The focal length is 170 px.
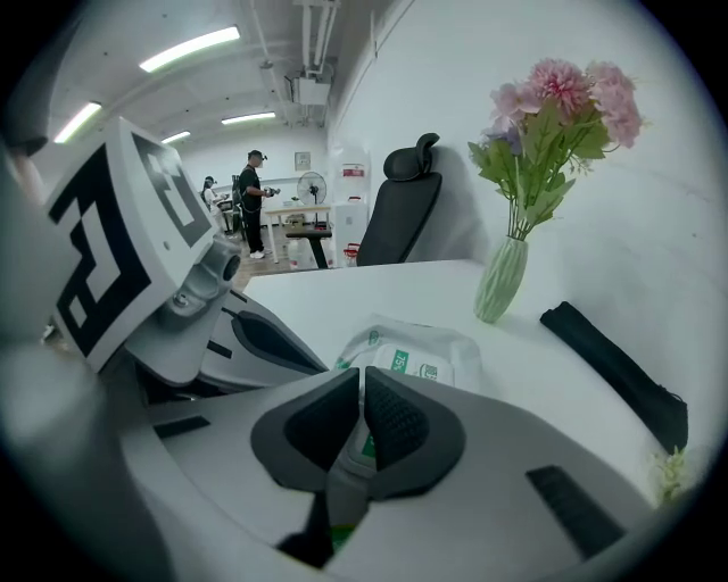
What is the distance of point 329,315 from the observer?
252mm

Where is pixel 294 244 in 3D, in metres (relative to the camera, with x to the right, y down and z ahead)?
(-0.818, -0.489, 1.885)

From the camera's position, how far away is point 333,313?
0.257 m

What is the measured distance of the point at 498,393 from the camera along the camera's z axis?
0.139 metres

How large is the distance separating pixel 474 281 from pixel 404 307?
216 millimetres

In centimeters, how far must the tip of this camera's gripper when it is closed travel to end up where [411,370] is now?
5.0

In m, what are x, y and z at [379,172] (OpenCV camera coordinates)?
(0.105, -0.836, 1.117)

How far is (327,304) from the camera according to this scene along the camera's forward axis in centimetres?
27.7

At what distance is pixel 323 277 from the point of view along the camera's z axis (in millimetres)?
354

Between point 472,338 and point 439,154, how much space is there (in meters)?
0.691

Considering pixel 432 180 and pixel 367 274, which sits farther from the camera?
pixel 432 180

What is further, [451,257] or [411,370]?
[451,257]

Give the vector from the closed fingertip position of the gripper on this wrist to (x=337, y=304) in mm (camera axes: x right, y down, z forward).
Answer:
(-38, -25, 171)

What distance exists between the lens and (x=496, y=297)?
0.680ft

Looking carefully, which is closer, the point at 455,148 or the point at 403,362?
the point at 403,362

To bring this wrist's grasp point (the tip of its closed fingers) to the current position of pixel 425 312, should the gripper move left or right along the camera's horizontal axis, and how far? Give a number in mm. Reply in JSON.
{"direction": "right", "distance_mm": 104}

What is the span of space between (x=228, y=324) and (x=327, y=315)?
16.7 cm

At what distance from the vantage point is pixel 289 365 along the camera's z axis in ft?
0.338

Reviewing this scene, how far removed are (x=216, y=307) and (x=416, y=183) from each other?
659 mm

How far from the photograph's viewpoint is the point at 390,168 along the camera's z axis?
719 millimetres

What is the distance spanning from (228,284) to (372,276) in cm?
28.9

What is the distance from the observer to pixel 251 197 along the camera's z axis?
7.557 ft

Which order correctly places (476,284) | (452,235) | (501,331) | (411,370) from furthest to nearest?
(452,235)
(476,284)
(501,331)
(411,370)

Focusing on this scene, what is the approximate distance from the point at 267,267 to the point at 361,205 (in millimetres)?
1782

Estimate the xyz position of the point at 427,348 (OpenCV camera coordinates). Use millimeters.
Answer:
(55, 54, 143)

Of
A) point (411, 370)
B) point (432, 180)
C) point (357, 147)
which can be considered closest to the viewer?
point (411, 370)

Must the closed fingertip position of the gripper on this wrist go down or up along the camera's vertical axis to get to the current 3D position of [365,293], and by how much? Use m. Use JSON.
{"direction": "up", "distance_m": 0.041}
